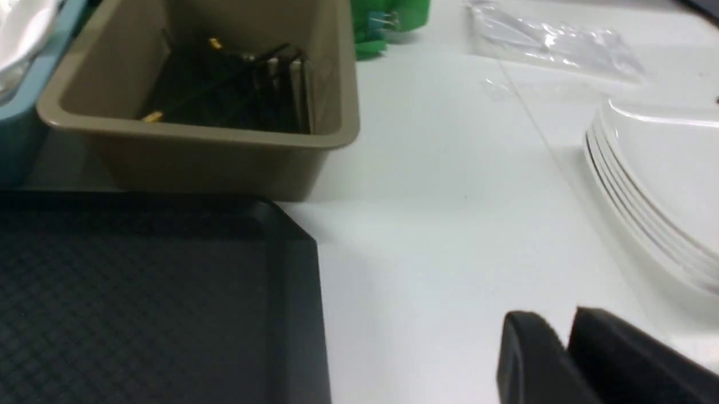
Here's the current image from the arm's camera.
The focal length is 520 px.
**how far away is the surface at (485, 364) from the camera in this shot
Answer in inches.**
14.5 in

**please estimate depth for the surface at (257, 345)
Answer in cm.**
35.5 cm

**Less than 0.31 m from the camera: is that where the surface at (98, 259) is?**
No

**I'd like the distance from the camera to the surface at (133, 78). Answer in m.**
0.515 m

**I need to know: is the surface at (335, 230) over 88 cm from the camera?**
No

